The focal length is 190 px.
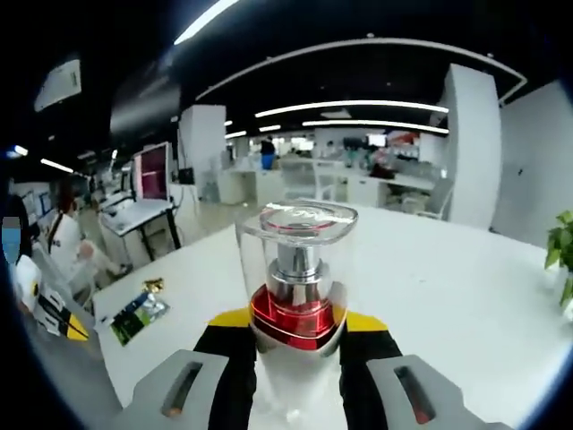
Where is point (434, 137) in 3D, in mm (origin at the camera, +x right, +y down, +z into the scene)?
(3283, -2084, 3335)

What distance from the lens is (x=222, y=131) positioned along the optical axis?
3.90m

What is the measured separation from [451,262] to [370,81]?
400.6 centimetres

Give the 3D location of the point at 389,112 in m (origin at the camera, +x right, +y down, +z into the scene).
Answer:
(2.199, -2.677, 3.584)

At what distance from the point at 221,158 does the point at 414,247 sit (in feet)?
12.87

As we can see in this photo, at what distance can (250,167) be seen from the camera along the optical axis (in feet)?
10.43

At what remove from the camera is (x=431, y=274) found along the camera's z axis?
0.41m

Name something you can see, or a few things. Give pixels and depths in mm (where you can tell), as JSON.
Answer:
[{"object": "plant", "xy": [562, 260]}, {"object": "seated person", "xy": [64, 251]}, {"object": "sachet", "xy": [139, 313]}, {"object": "white pump bottle", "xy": [298, 269], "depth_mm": 68}]

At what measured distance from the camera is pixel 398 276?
1.387 ft

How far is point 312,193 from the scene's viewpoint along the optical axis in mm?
2005

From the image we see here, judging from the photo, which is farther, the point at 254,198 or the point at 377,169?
the point at 254,198

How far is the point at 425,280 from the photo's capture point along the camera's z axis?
1.275 ft

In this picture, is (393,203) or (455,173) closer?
(455,173)

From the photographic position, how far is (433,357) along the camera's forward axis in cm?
19.5

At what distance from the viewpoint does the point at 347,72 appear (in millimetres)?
2687

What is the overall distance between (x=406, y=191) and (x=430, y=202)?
918mm

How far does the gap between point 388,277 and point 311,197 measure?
1.65 metres

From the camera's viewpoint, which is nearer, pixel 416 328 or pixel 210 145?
pixel 416 328
